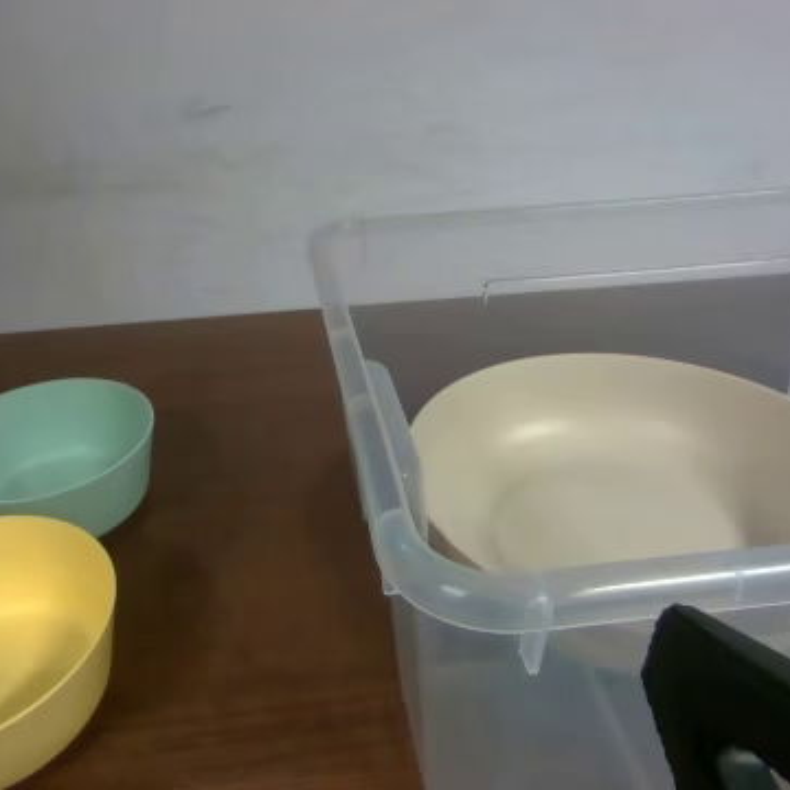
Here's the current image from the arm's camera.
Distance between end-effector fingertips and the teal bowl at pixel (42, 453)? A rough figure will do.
Around 37 cm.
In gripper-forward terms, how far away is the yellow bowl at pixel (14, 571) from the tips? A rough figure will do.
Around 18 cm.
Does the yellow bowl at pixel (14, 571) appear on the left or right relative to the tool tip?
Left.
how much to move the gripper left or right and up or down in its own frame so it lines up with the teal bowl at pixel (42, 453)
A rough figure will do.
16 cm left, 14 cm down.
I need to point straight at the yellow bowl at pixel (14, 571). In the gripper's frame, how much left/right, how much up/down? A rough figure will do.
13 cm left, 14 cm down.
